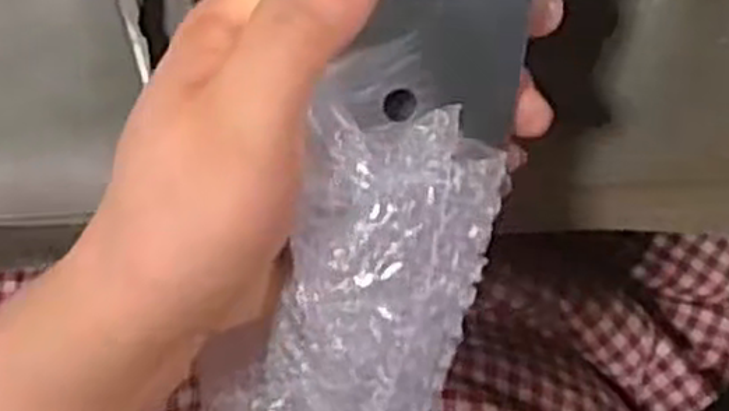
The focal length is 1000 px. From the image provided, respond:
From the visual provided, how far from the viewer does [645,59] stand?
30.7 cm

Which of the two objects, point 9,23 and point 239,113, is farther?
point 9,23

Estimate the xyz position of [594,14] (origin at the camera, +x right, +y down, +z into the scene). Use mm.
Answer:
(71, -59, 303)

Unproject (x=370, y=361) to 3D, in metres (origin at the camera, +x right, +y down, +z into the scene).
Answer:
(0.002, 0.041, 0.271)

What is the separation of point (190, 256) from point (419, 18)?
90 millimetres

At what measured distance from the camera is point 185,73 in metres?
0.230

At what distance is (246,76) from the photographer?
0.715 feet

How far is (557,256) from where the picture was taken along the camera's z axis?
42.0 centimetres

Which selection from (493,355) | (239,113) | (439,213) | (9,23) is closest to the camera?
(239,113)

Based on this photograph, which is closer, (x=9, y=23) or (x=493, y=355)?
(x=9, y=23)

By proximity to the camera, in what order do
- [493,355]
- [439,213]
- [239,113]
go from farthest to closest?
[493,355], [439,213], [239,113]

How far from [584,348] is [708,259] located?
77mm

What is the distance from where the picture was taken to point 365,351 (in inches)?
10.65

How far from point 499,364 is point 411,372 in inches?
5.41

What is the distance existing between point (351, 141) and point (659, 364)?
245mm

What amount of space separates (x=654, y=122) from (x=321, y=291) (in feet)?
0.406

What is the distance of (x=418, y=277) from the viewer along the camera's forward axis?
257mm

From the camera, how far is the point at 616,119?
312mm

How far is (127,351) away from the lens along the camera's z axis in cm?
25.1

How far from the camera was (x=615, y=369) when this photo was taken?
1.422ft

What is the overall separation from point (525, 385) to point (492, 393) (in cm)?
2.0

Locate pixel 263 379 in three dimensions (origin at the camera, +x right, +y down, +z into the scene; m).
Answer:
(-0.030, 0.052, 0.304)

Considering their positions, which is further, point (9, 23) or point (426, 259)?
point (9, 23)
